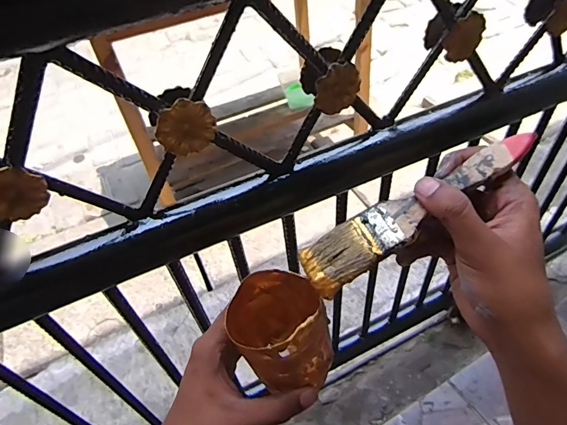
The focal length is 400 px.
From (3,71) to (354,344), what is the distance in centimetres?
252.6

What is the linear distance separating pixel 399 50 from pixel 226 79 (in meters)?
0.999

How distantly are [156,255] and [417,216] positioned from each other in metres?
0.219

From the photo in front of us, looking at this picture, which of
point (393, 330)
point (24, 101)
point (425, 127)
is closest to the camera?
point (24, 101)

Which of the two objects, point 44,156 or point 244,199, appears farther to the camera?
point 44,156

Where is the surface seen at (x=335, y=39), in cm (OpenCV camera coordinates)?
(31.3, -105.0, 241.9)

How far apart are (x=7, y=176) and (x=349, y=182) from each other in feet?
0.899

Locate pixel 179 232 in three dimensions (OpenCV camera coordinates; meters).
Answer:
(-0.090, 0.017, 0.346)

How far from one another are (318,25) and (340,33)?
0.135 meters

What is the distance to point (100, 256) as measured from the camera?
331 mm

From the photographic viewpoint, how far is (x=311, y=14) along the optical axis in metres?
2.342

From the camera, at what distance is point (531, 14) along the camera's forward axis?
0.390m

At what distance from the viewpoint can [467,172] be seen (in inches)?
10.37

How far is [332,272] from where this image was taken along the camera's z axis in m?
0.260

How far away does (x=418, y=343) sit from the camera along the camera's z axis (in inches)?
34.89

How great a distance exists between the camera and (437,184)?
254 millimetres

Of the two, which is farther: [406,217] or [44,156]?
[44,156]

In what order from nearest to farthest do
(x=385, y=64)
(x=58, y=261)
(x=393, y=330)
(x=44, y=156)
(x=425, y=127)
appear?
1. (x=58, y=261)
2. (x=425, y=127)
3. (x=393, y=330)
4. (x=44, y=156)
5. (x=385, y=64)

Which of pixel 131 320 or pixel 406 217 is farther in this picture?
pixel 131 320

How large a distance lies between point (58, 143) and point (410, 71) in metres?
1.785

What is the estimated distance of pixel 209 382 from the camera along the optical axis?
1.008 ft

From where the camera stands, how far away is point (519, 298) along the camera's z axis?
0.240 meters

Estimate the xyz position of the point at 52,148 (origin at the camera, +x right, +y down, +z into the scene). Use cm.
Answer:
(-104.7, -29.2, 180.7)
